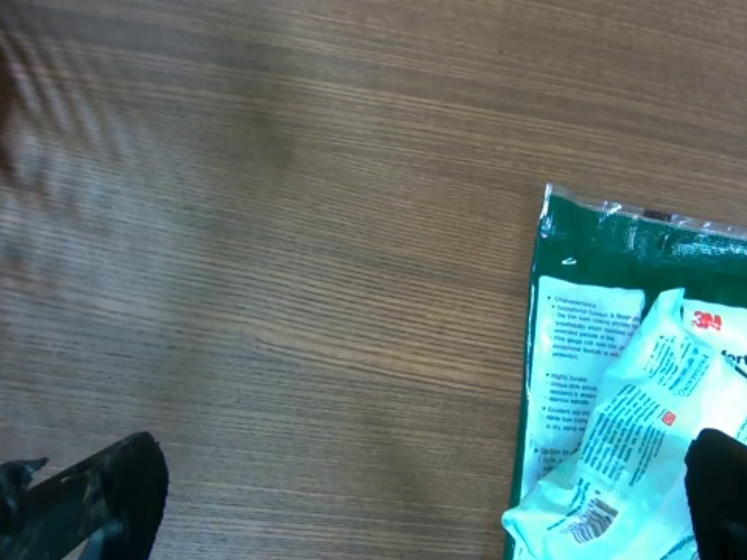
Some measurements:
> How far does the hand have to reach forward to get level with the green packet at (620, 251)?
About 0.158 m
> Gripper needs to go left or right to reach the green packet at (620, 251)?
Right
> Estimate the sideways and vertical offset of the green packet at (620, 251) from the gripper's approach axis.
0.093 m to the right, 0.023 m down
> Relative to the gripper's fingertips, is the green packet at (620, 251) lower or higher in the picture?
Higher
